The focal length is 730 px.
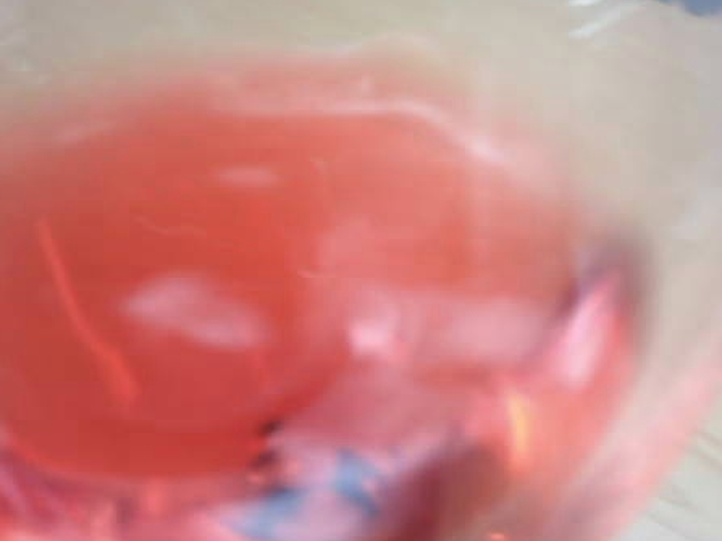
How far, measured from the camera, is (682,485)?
0.273m

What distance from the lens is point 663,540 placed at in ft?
0.840

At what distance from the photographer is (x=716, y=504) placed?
0.267m

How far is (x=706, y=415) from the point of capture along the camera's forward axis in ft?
0.980

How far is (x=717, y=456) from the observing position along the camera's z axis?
283mm

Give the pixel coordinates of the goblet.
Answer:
(277,306)
